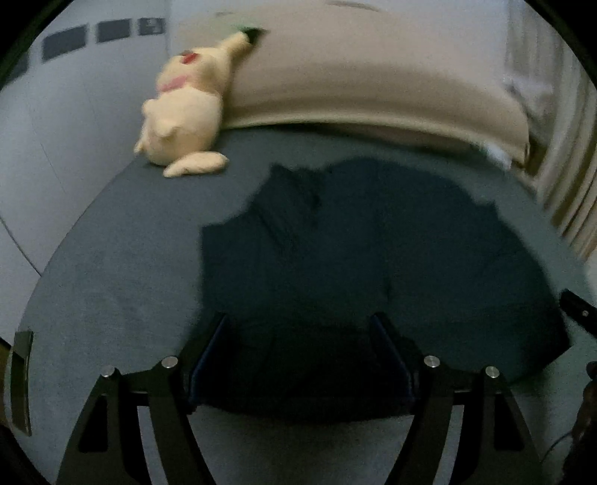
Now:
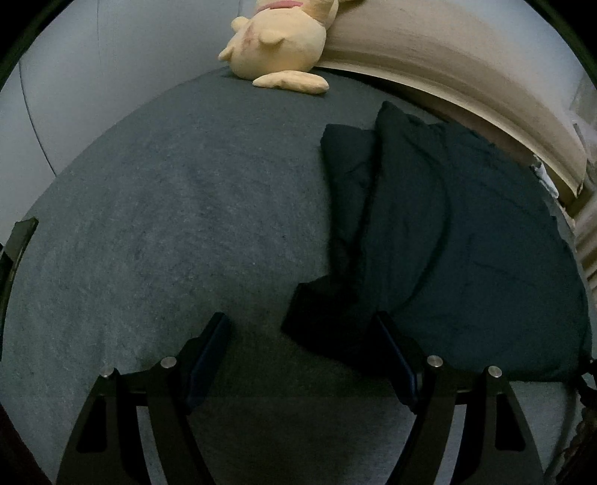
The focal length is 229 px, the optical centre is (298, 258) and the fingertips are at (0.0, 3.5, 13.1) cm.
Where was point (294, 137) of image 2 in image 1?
[189, 235]
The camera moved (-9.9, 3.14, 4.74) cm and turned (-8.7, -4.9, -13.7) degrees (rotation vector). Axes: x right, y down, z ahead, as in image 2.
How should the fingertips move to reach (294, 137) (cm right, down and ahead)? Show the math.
Match in image 1: (189, 235)
Lens distortion: too large to triangulate
Estimated depth ≈ 22.3 cm
Right of the camera ≈ -0.4 cm
Down from the camera ≈ -13.2 cm
Offset = (right, down, depth) − fingertips = (-0.4, -13.2, 22.3) − (0.0, 3.5, 13.1) = (-0.4, -16.7, 9.2) cm
Between the fingers? no
